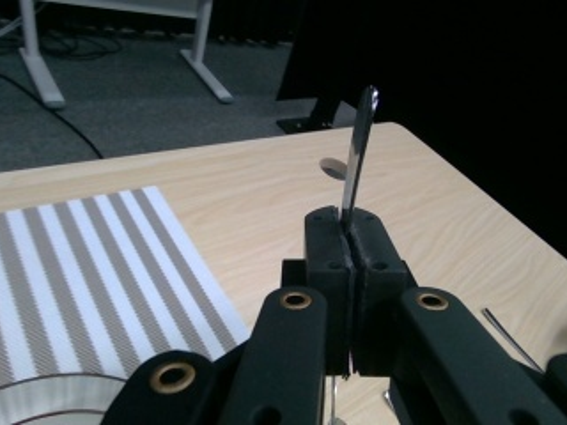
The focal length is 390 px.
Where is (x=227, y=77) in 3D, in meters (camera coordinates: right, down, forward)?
(-0.307, -0.754, 2.158)

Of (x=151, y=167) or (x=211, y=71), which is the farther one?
(x=211, y=71)

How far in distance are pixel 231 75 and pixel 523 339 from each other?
2.076 meters

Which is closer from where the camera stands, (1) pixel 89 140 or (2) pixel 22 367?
(2) pixel 22 367

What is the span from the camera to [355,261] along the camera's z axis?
8.4 centimetres

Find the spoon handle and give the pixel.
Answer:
(358, 151)

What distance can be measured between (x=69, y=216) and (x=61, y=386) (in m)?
0.177

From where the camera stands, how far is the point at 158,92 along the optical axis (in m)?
1.822

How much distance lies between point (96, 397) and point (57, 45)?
2.102 m

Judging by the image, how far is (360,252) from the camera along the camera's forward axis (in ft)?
0.273

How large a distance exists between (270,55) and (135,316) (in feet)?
8.292

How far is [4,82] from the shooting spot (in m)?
1.544

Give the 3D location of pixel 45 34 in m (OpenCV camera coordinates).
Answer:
(-1.138, -0.854, 1.895)

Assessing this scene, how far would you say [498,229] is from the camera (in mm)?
553

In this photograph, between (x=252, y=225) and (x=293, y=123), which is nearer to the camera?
(x=252, y=225)

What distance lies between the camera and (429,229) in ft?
1.641

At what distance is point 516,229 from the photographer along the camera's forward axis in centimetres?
56.8

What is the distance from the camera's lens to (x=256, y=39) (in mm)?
2628
